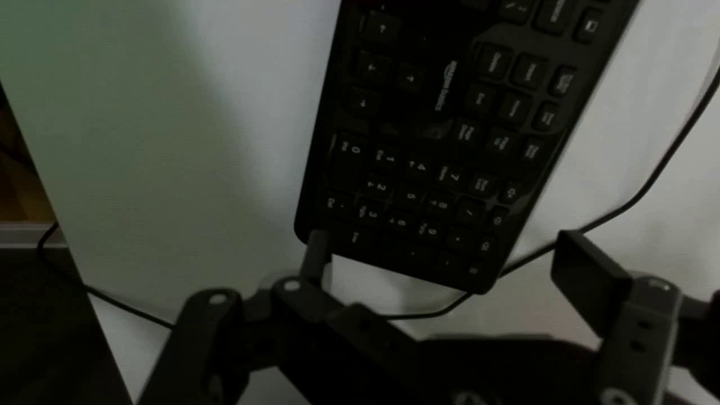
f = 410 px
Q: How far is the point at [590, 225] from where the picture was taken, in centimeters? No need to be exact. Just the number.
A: 27
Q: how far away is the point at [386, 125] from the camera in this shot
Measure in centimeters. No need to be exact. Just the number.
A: 23
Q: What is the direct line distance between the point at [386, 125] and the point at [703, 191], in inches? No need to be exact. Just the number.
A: 8
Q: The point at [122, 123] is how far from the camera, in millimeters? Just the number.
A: 250
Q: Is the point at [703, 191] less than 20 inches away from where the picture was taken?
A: yep
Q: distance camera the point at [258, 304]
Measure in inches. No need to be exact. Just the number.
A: 5
